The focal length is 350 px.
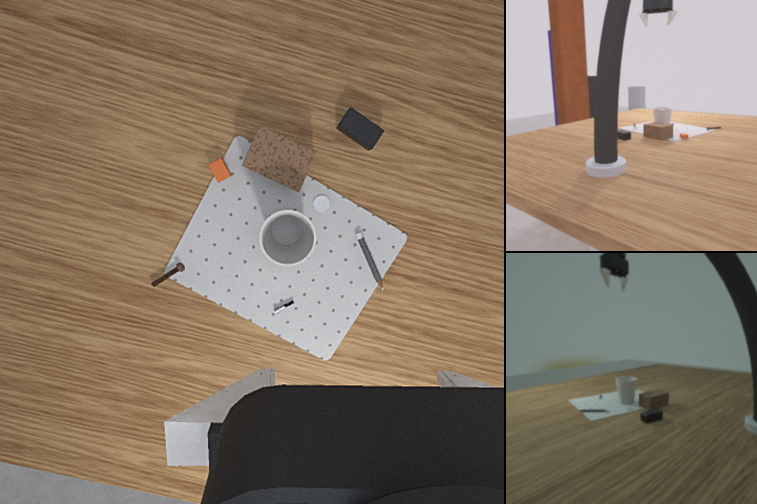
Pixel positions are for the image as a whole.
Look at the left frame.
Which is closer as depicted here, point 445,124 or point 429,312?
point 445,124

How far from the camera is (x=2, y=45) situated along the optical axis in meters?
0.502

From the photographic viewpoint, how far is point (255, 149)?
1.497ft

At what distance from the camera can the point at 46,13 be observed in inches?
19.26

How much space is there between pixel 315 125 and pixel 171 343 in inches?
15.61

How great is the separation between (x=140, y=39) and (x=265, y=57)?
170 mm

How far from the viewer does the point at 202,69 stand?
19.13 inches

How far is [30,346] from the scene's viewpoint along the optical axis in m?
0.588

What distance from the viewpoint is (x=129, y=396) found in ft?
1.944

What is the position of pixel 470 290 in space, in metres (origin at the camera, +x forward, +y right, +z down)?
(0.515, 0.338, 0.061)

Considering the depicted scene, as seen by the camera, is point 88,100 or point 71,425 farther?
point 71,425

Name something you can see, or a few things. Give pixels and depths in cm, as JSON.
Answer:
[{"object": "block", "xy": [219, 170], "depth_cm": 49.5}, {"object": "coin", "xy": [321, 204], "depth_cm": 50.4}, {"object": "cup", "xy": [288, 238], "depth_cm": 51.5}, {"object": "pencil", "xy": [368, 258], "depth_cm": 50.7}, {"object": "bolt", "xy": [282, 306], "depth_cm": 53.3}, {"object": "box", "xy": [279, 159], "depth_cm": 45.6}]

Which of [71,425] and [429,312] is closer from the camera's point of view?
[429,312]

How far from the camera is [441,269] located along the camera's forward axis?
1.681 ft

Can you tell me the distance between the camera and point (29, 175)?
0.534 m

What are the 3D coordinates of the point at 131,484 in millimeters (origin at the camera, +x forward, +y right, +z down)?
(626, -204, 400)

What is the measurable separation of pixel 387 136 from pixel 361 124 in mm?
52

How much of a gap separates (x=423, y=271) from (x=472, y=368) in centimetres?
18.6
